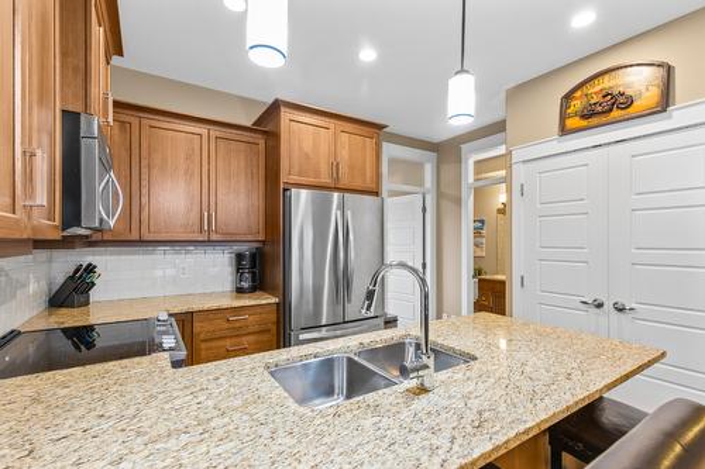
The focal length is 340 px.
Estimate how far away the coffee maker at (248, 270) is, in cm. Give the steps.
Endpoints: (247, 249), (248, 292)
Physical span ~ 38.9 cm
Span in pixels = sqrt((248 - 247)**2 + (292 - 249)**2) = 43 px
Depth = focal length * physical span / span in pixels = 340 * 38.9 / 43 = 307.6 cm
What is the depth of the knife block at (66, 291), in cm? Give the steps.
Endpoints: (48, 300), (90, 300)
Physical span ~ 29.1 cm
Span in pixels = 90 - 48 = 42 px
Depth = focal length * physical span / span in pixels = 340 * 29.1 / 42 = 235.6 cm
